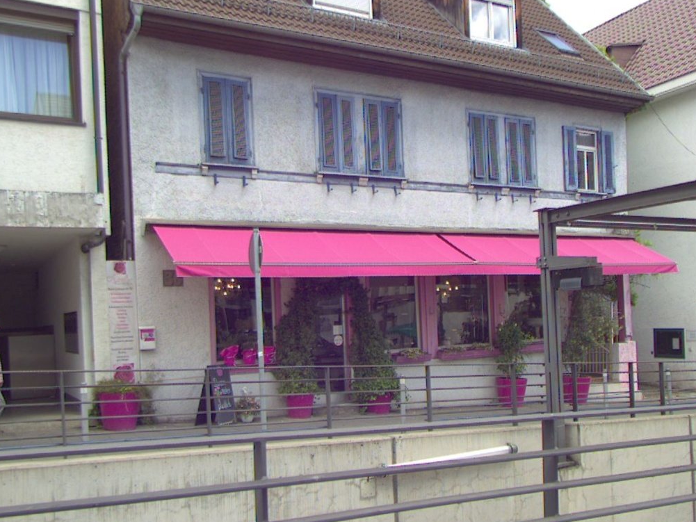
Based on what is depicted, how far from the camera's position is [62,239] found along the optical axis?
40.3 feet

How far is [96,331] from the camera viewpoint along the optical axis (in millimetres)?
11110

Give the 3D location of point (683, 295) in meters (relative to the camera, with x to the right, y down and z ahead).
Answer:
(9.49, 0.94, 19.63)

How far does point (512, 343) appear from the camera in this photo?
15.2 meters

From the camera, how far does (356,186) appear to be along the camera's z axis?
13832 mm

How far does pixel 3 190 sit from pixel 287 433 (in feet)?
17.2

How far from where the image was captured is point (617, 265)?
50.9ft

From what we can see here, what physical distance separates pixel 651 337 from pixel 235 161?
14.2 m

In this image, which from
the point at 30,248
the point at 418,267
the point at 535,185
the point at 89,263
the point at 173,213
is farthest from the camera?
the point at 535,185

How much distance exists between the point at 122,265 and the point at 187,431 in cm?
307

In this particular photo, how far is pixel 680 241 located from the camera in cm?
1980

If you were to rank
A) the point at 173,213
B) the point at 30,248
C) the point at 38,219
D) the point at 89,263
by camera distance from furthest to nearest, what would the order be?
the point at 30,248
the point at 173,213
the point at 89,263
the point at 38,219

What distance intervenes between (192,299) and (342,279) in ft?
9.83

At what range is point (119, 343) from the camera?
1132 centimetres

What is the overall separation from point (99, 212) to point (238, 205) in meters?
2.47

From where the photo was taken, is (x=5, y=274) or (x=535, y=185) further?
(x=5, y=274)

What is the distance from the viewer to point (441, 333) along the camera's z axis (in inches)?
695

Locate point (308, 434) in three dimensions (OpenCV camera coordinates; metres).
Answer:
(-0.59, 2.47, 10.01)

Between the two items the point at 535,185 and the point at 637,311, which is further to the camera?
the point at 637,311

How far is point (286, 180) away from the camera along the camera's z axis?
1306 centimetres

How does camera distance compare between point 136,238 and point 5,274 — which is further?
point 5,274

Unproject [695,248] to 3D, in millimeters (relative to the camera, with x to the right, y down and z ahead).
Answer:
(9648, -313, 19342)

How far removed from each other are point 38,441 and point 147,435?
145 centimetres
